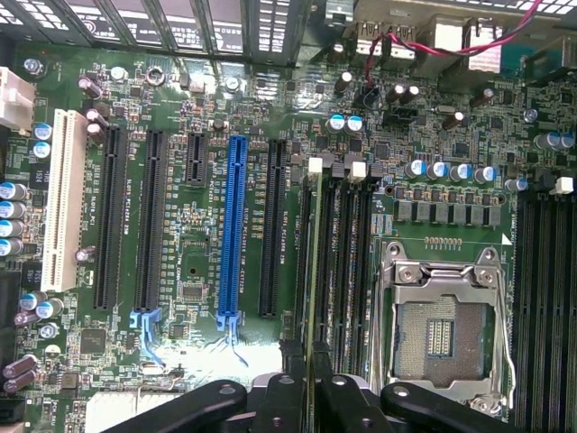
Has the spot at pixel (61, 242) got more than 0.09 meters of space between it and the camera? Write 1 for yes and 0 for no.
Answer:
1
